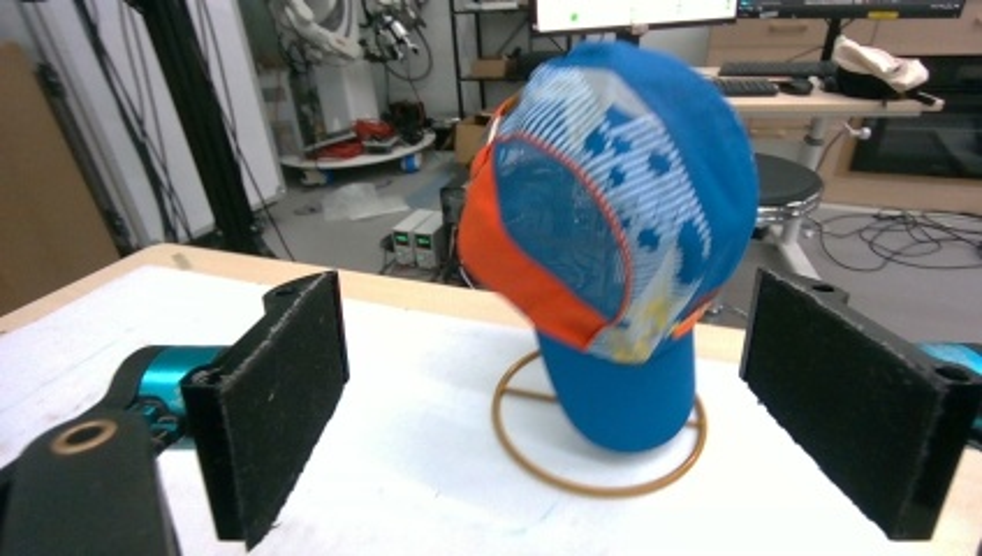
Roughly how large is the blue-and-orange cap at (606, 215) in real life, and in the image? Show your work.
Real size ≈ 19.6 cm
Edges: (550, 379), (661, 55)
Size in the image = √((661 − 550)² + (379 − 55)²) = 342 px
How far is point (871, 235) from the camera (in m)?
1.941
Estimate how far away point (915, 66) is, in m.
1.179
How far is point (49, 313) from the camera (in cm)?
56.7
